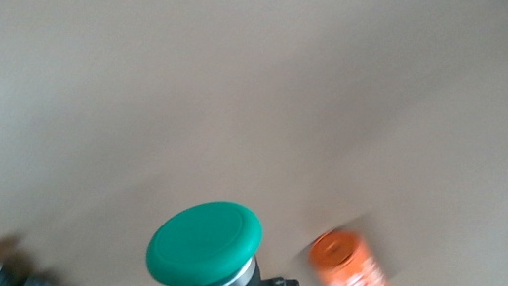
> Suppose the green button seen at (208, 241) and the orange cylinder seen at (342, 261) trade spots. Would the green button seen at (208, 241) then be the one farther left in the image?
no
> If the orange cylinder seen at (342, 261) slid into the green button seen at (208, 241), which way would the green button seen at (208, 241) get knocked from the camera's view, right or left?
left
